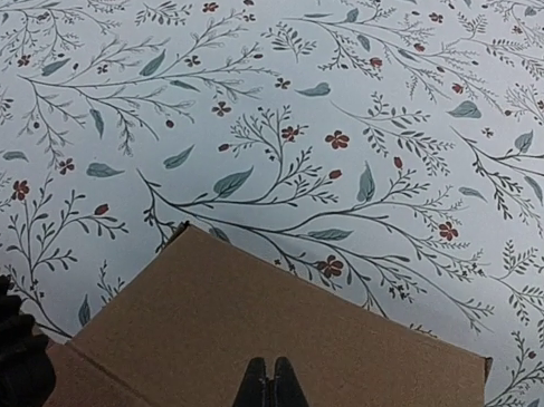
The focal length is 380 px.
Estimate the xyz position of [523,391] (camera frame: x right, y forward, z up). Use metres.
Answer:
(0.170, 0.199, -0.131)

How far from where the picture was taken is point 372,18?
1.104 ft

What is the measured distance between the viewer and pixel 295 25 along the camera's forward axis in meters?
0.331

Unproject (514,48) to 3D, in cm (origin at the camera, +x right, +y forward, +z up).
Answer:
(26.0, 32.5, 16.0)

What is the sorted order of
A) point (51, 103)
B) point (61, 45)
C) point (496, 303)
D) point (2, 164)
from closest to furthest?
point (496, 303) → point (2, 164) → point (51, 103) → point (61, 45)

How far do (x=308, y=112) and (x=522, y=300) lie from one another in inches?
8.46

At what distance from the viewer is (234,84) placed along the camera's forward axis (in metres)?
0.300

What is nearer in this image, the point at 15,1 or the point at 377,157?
the point at 377,157

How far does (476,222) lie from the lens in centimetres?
24.9

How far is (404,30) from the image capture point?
33.0 cm

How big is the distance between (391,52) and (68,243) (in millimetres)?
312

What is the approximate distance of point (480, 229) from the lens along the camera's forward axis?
24.7 cm

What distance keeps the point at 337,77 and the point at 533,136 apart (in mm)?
185

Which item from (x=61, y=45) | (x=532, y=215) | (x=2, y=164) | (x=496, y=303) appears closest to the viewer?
(x=496, y=303)

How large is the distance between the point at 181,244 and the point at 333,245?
3.89 inches

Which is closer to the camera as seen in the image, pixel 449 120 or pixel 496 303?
pixel 496 303

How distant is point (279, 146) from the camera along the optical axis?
0.905 ft

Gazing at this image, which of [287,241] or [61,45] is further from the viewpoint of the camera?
[61,45]

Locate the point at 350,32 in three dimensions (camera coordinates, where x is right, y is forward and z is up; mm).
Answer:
(74, 327, 159)

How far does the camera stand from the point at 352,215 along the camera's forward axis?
25.4cm

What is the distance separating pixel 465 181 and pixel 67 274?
11.66 inches

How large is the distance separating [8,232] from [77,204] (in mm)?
66

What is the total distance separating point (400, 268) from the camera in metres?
0.238
